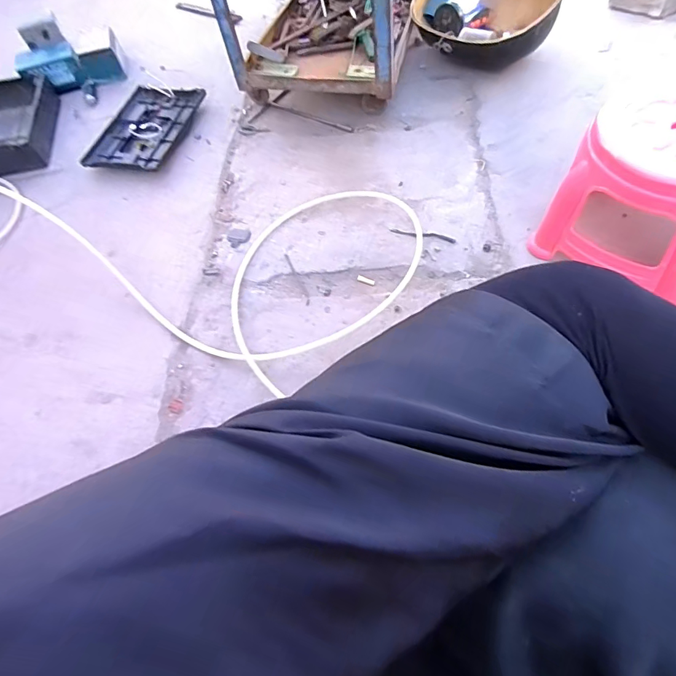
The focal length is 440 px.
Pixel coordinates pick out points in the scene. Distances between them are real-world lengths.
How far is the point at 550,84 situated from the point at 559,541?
1209mm

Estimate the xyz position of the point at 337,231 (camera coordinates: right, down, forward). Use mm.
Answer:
(3, -232, 941)

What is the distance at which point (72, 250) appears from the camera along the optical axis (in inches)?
38.85

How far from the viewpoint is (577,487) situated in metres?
0.177

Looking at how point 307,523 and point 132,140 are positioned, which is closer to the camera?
point 307,523

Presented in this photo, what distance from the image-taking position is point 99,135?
114.1cm

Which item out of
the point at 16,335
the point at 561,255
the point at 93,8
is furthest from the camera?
the point at 93,8

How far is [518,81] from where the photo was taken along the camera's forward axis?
105.8cm

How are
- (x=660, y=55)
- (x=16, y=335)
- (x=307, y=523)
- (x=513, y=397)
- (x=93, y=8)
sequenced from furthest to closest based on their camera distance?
(x=93, y=8) > (x=660, y=55) > (x=16, y=335) > (x=513, y=397) > (x=307, y=523)

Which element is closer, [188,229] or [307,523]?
[307,523]

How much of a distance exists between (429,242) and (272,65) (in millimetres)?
667

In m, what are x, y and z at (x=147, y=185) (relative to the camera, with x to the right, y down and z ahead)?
(-0.454, -0.372, 1.088)

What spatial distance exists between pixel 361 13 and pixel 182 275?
866 mm

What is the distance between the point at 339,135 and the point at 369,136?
7.7 centimetres

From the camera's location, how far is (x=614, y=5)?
1.097m

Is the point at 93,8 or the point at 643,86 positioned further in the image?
the point at 93,8

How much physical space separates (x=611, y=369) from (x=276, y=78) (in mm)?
1124

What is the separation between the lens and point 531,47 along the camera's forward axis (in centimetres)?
104.4

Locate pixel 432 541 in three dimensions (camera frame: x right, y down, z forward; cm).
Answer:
(3.1, 6.3, 14.5)

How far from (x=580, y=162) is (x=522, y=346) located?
2.096ft

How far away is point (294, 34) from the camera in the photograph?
45.38 inches

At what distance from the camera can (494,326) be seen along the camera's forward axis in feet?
0.660

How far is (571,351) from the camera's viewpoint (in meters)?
0.192
